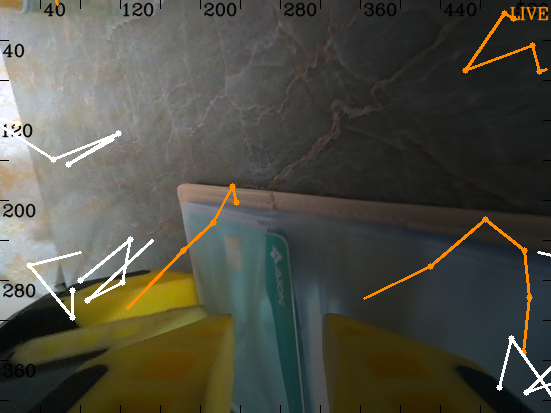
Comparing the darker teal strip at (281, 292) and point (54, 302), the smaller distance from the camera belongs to the darker teal strip at (281, 292).
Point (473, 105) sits 0.064 m from the camera.
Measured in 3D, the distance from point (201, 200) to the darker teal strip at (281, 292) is 0.056 m.
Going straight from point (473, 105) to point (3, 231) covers 0.594 m.
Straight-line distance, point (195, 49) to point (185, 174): 0.052 m.
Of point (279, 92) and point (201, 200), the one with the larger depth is point (201, 200).
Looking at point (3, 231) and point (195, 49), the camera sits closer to point (195, 49).
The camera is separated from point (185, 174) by 0.149 m.
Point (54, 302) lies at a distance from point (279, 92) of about 0.133 m.
